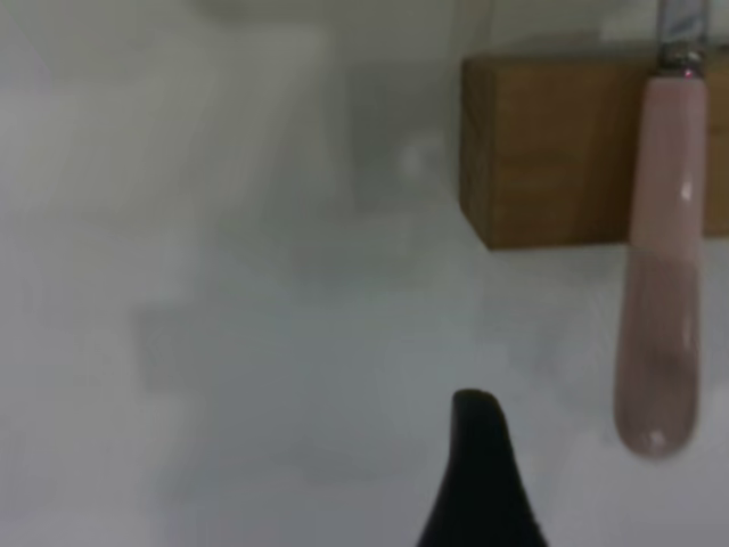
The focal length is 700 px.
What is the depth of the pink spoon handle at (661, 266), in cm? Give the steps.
Physical span ≈ 6.2 cm
Edges: (654, 456), (669, 78)
Span in the image = sqrt((669 - 654)^2 + (456 - 78)^2) = 378 px
Distance = focal length * physical span / span in the image = 700 * 6.2 / 378 = 11.5 cm
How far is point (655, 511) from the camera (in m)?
0.20
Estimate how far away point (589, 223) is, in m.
0.13
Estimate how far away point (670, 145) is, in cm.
11.7
